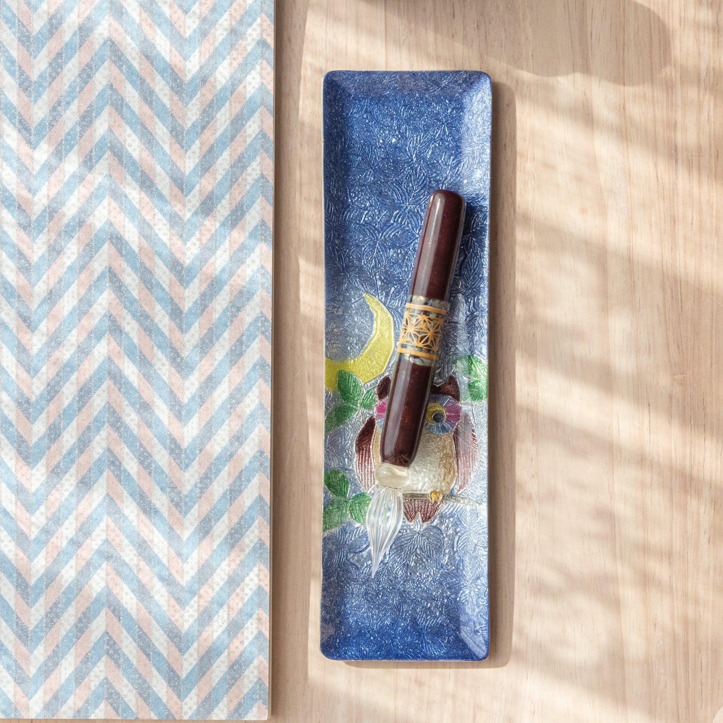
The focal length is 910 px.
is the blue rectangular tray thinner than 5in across yes
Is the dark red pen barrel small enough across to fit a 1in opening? yes
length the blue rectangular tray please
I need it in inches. 9
